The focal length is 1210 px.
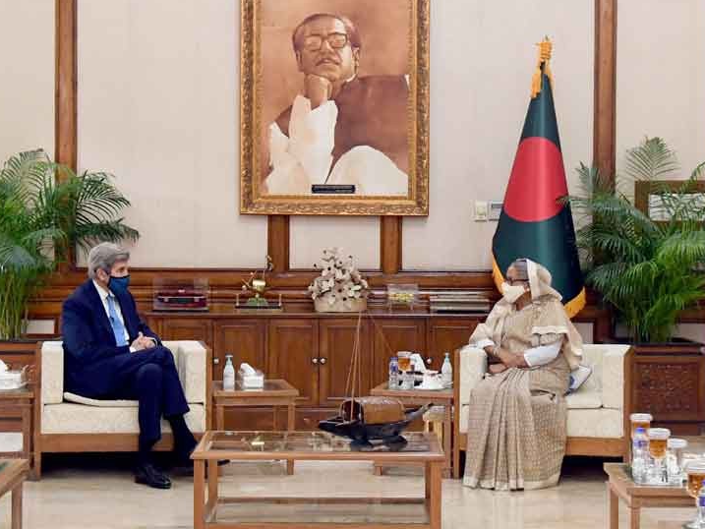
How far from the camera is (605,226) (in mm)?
8335

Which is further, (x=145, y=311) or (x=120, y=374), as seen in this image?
(x=145, y=311)

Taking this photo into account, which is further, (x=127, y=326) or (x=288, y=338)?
(x=288, y=338)

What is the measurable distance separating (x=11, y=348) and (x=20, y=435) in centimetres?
58

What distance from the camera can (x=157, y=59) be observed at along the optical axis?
337 inches

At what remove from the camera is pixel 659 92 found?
28.4 ft

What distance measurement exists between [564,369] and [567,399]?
0.66 feet

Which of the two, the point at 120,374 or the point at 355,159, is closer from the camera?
the point at 120,374

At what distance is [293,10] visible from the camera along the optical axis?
8546 mm

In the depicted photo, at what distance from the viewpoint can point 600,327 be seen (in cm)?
869

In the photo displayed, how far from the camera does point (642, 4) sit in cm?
865

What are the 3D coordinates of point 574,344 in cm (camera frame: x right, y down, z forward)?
(124, 45, 681)

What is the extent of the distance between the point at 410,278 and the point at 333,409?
1.11 meters

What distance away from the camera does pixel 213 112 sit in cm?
860

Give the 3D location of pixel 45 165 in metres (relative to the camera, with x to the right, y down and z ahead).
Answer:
(-2.08, -0.67, 8.14)

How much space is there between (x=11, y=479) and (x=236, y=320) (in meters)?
3.46

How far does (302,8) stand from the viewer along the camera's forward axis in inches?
337

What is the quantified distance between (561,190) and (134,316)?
3.04 metres

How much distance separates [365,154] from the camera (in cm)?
860

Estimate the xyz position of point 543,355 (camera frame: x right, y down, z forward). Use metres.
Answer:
(1.06, 0.51, 6.77)

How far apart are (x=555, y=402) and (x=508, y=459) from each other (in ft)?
1.34
